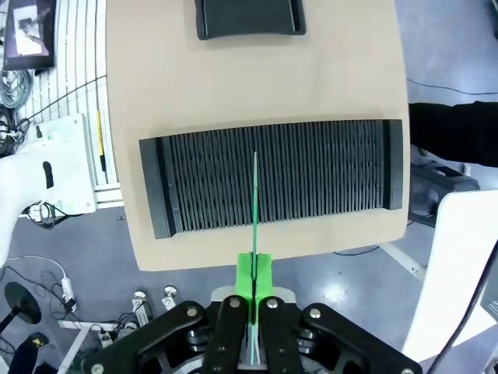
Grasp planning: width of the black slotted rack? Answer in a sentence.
The black slotted rack is approximately 17.7 centimeters in width.
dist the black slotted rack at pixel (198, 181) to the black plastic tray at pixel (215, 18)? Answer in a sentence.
A straight line from the black slotted rack at pixel (198, 181) to the black plastic tray at pixel (215, 18) would be 30.4 centimeters long.
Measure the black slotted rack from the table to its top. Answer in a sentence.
The black slotted rack stands 4.6 centimeters high.
